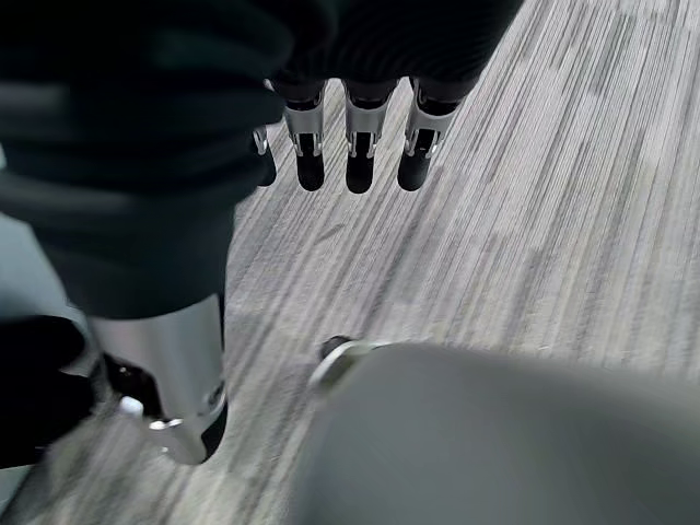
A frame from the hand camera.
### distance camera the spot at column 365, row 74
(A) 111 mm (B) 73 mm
(B)

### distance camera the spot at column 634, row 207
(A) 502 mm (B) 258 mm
(A)

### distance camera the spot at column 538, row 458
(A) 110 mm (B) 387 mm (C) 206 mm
(A)

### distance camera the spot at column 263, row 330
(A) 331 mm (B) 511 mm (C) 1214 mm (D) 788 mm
(B)

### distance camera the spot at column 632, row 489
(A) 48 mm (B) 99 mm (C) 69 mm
(B)

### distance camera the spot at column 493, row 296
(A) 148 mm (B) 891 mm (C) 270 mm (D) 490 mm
(D)

